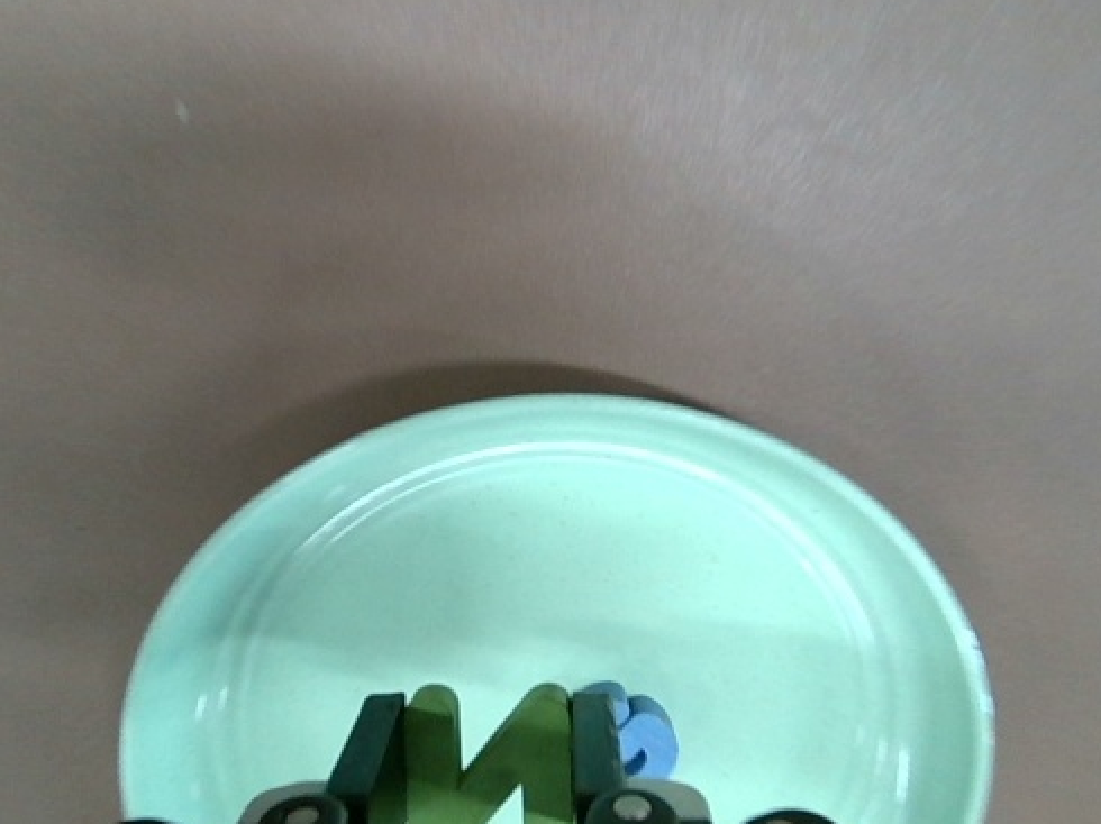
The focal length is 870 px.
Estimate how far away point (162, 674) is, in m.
0.191
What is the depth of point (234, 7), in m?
0.166
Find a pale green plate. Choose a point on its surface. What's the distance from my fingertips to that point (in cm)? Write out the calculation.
Where the fingertips would meet: at (487, 739), depth ≈ 16.4 cm
Pale green plate: at (490, 548), depth ≈ 20.1 cm
Ahead = object depth - fingertip depth = 20.1 - 16.4 = 3.7 cm
Right of the fingertips ≈ -0.2 cm
Down from the fingertips ≈ -3.1 cm
Straight-line distance = √(ahead² + right² + down²) = √(3.7² + (-0.2)² + (-3.1)²) = 4.8 cm
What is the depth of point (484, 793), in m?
0.144
